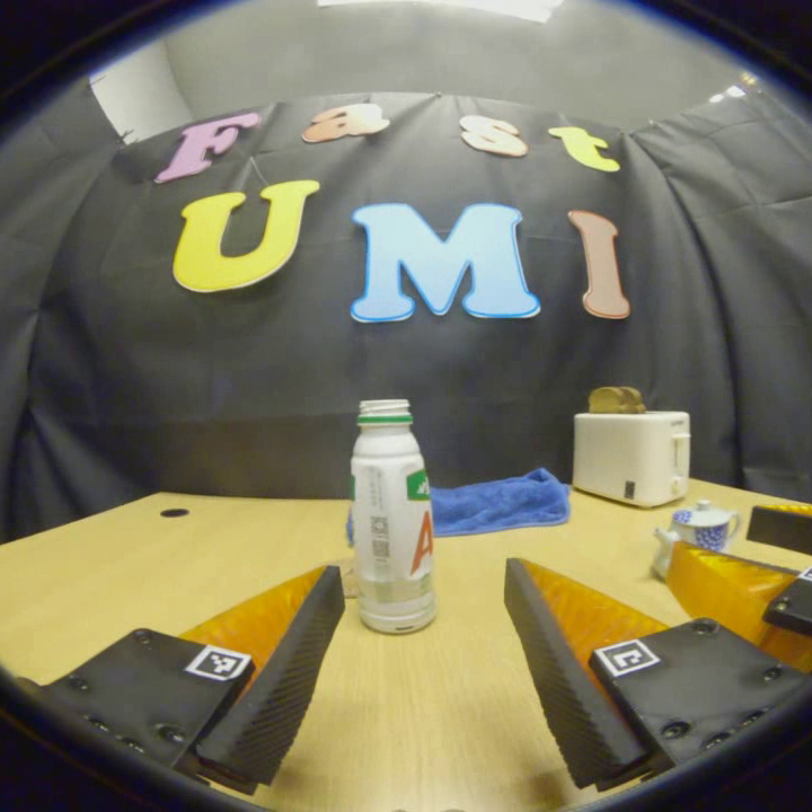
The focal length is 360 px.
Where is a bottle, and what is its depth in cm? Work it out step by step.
Pixel: (390, 475)
Edge pixels: (351, 517), (430, 515)
Span in the image = √((430 - 351)² + (517 - 515)²) = 79 px
Real span ≈ 5.5 cm
Distance = focal length · real span / span in the image = 360 · 5.5 / 79 = 25.1 cm
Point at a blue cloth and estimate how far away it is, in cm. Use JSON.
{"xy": [495, 505], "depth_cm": 50.4}
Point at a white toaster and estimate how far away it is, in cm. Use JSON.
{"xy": [630, 447], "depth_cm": 49.7}
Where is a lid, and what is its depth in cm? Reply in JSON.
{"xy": [374, 409], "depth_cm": 24.0}
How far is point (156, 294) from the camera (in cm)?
60.9
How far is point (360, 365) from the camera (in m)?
0.66
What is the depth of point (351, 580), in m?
0.34
